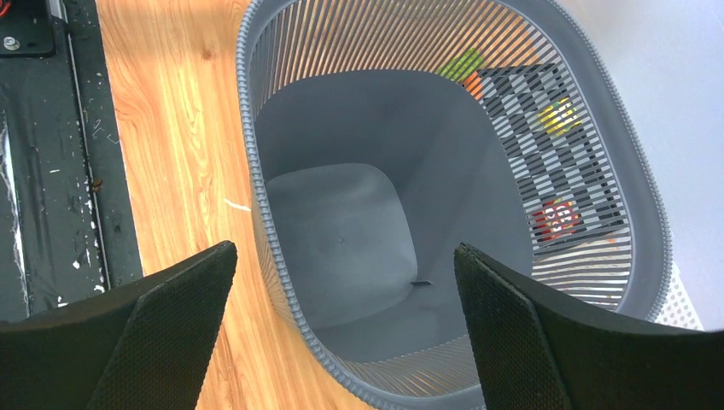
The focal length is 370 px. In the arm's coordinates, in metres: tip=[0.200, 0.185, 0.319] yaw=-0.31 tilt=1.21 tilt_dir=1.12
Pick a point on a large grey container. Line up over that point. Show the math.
Large grey container: pixel (418, 154)
Going straight down, the gripper lands at: (263, 298)
Gap right in the picture ≈ 0.156 m
Gap up in the picture ≈ 0.165 m
Picture right, in the arm's axes = (cos(yaw), sin(yaw)) = (cos(-0.31), sin(-0.31)) = (0.952, -0.305)
Picture up, in the arm's axes = (-sin(yaw), cos(yaw)) = (0.305, 0.952)
Move = gap right × picture right + gap up × picture up = 0.156 × (0.952, -0.305) + 0.165 × (0.305, 0.952) = (0.199, 0.110) m
New position = tip + move = (0.200, 0.185) + (0.199, 0.110) = (0.399, 0.295) m
Length of the move = √(0.199² + 0.110²) = 0.227 m
Lined up to begin with (within 0.02 m)? 0.227 ≥ 0.02, so no
